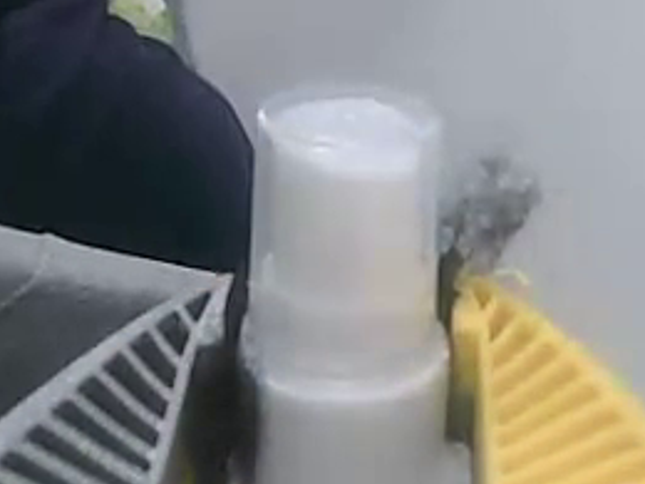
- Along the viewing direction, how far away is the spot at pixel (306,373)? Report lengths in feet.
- 0.4 feet.
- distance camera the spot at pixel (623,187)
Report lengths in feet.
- 4.4 feet.
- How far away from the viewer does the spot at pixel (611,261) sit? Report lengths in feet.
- 4.3 feet.
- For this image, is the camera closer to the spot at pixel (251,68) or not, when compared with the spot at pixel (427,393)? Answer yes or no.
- No.
